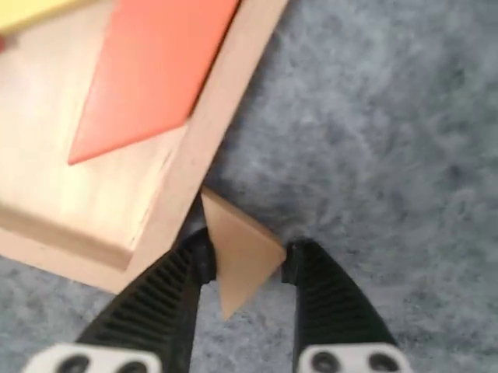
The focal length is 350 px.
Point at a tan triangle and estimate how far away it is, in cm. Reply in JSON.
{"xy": [242, 249], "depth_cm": 11.5}
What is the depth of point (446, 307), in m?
0.137
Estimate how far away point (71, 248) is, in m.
0.115
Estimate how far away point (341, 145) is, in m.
0.111
